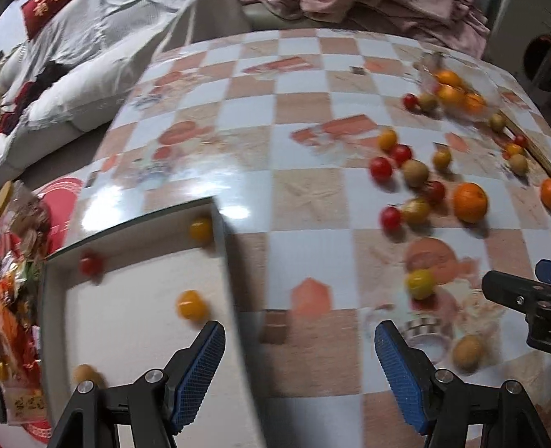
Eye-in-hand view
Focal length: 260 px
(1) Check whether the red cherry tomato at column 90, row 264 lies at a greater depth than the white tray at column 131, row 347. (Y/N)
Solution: Y
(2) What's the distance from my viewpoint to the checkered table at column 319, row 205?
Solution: 8.4 inches
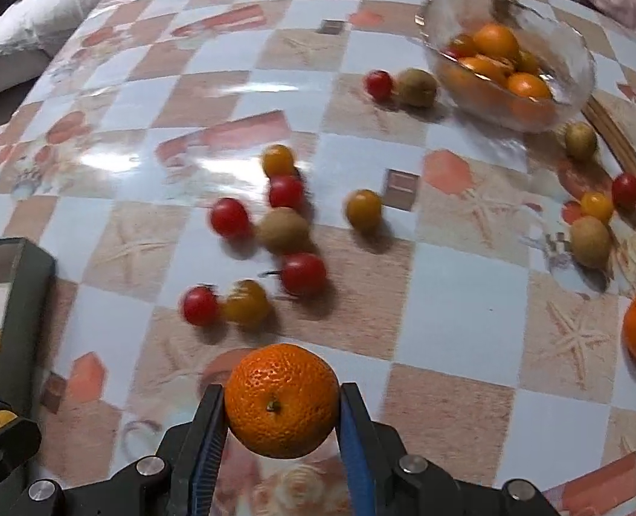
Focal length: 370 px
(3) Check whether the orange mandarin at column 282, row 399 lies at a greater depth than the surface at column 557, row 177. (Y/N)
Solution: N
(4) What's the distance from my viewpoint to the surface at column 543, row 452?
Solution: 5.5 inches
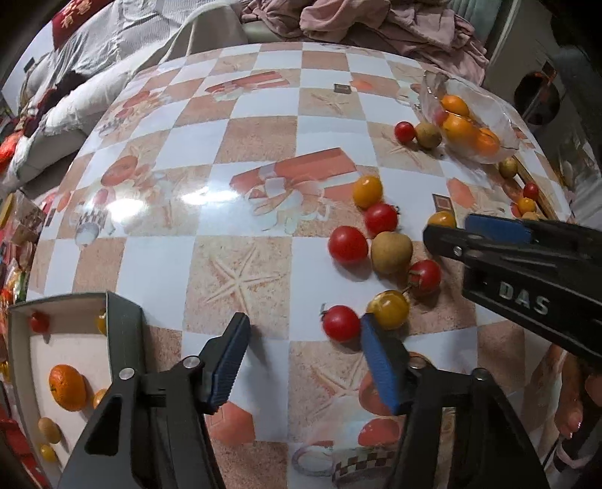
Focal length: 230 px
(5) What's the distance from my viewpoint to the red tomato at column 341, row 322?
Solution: 4.5 inches
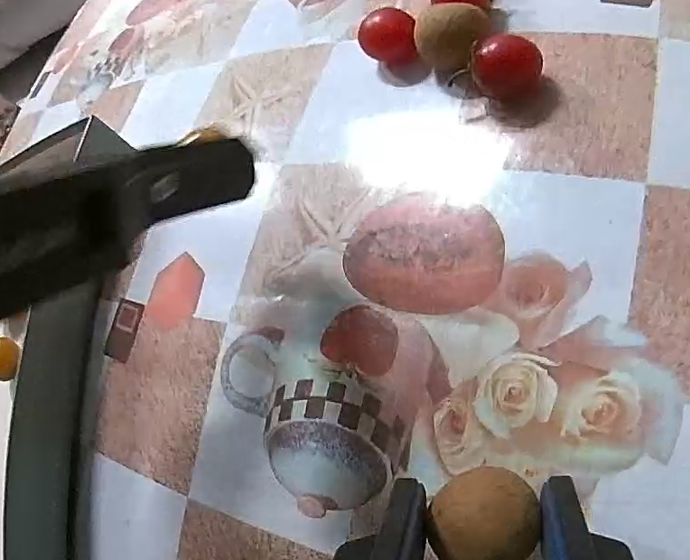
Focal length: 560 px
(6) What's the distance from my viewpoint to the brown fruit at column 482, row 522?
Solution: 3.9 inches
